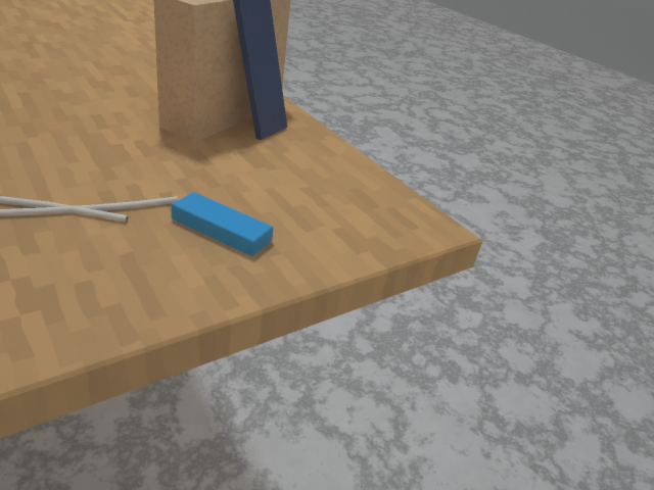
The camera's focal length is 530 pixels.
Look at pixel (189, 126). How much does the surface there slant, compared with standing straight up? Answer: 0 degrees
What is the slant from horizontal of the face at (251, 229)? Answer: 0 degrees
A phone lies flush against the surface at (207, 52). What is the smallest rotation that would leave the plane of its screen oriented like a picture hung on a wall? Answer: 0 degrees
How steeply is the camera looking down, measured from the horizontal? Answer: 35 degrees
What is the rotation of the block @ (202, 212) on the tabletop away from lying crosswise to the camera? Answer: 29 degrees
